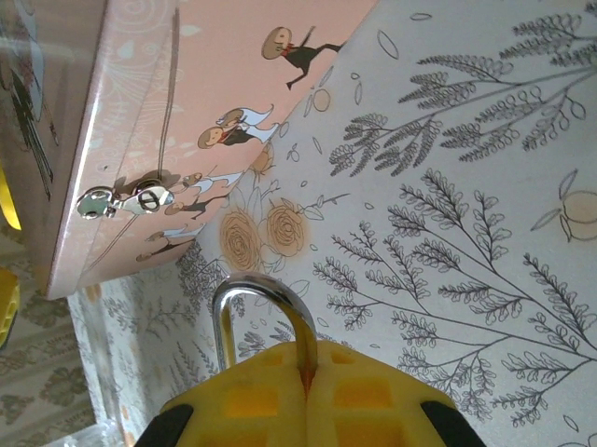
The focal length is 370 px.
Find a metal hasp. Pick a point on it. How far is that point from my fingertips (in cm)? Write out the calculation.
Where the fingertips would meet: pixel (305, 361), depth ≈ 9.3 cm
Metal hasp: pixel (100, 202), depth ≈ 15.4 cm
Ahead = object depth − fingertip depth = 15.4 − 9.3 = 6.1 cm
Right of the fingertips ≈ -8.7 cm
Down from the fingertips ≈ -4.4 cm
Distance = √(ahead² + right² + down²) = √(6.1² + (-8.7)² + (-4.4)²) = 11.5 cm
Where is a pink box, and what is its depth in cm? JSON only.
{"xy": [166, 95], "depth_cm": 12.3}
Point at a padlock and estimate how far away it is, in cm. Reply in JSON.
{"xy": [308, 391], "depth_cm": 6.7}
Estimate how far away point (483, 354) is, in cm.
12.3
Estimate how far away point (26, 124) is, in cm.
16.8
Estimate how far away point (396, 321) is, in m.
0.145
